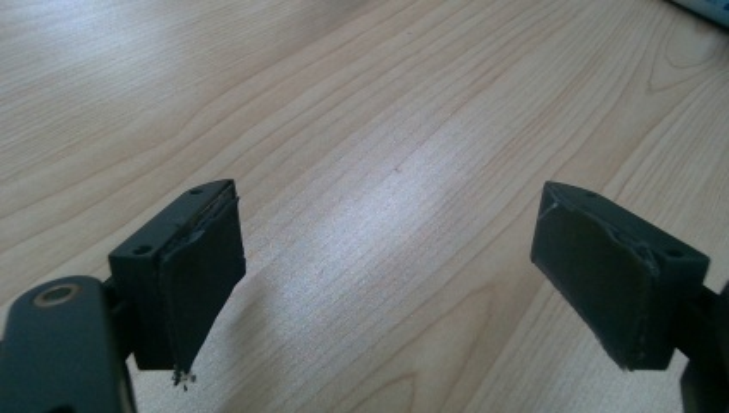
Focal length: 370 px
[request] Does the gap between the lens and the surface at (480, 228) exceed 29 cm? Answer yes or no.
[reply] No
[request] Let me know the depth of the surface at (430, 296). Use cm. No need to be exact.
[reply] Around 12 cm.
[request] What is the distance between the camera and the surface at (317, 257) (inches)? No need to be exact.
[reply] Somewhere near 5 in.
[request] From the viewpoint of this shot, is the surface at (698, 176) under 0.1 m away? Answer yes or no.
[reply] No
